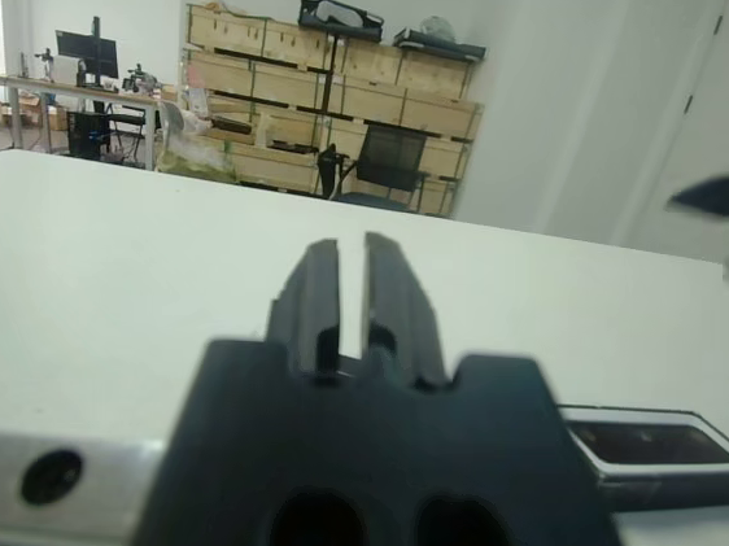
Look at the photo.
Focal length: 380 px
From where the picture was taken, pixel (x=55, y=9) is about 10.2 feet away.
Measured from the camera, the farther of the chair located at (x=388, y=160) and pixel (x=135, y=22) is pixel (x=135, y=22).
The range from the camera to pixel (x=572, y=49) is 7.5 feet.
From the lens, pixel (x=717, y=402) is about 0.9 feet away.
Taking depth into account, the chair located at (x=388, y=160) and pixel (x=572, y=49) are 4.0 feet apart.
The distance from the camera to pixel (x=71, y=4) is 10.1 feet.
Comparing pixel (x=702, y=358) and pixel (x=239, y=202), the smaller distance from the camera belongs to pixel (x=702, y=358).
